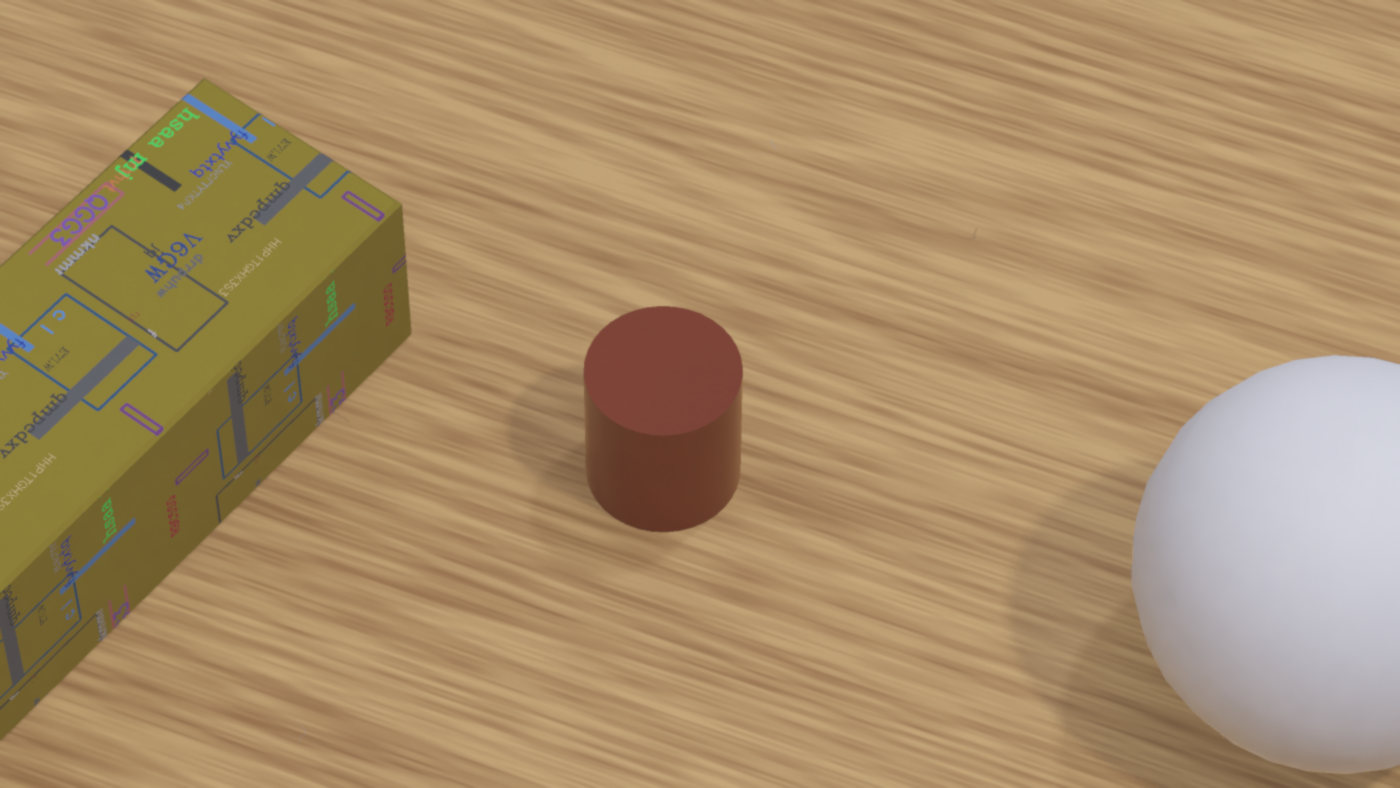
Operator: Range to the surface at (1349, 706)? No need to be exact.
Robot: 73 cm
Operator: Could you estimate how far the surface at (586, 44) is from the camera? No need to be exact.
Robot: 86 cm
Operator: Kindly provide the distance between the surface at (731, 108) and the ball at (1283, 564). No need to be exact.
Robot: 17 cm
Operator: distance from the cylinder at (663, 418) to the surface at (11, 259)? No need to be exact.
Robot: 11 cm
